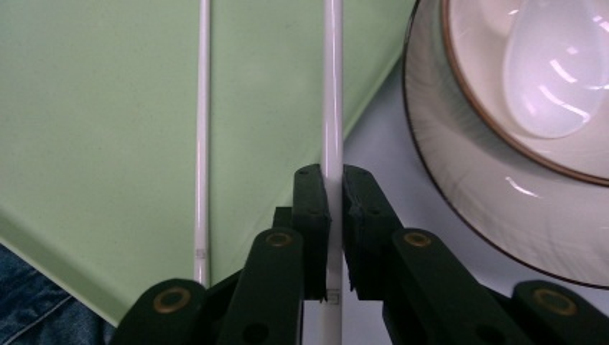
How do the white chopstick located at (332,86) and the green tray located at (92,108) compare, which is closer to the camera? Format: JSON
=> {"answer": "white chopstick"}
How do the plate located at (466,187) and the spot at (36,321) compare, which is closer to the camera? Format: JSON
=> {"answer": "plate located at (466,187)"}
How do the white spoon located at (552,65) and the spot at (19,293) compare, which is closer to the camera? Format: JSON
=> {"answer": "white spoon located at (552,65)"}
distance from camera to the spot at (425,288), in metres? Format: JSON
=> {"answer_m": 0.056}
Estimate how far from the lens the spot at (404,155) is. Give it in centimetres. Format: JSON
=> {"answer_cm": 16.4}
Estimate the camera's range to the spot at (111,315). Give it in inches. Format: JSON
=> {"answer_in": 6.4}
